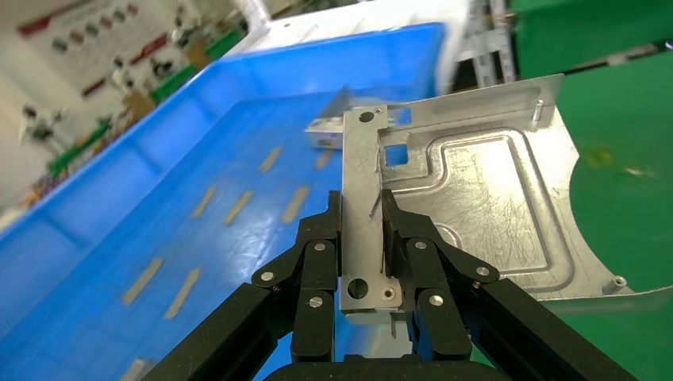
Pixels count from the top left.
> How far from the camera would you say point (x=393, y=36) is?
It's roughly 42.6 centimetres from the lens.
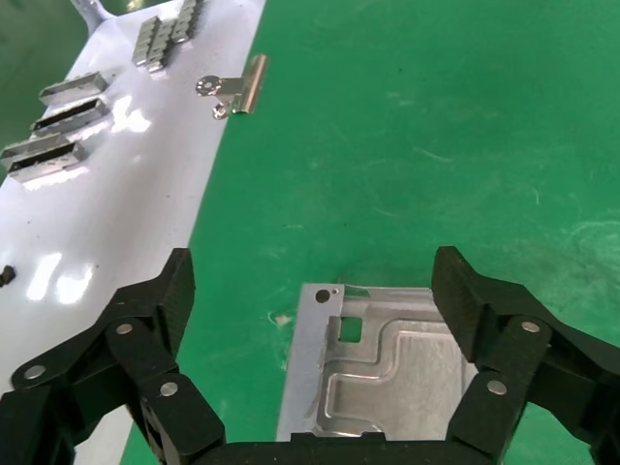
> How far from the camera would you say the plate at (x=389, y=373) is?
It's roughly 21.5 centimetres from the lens.
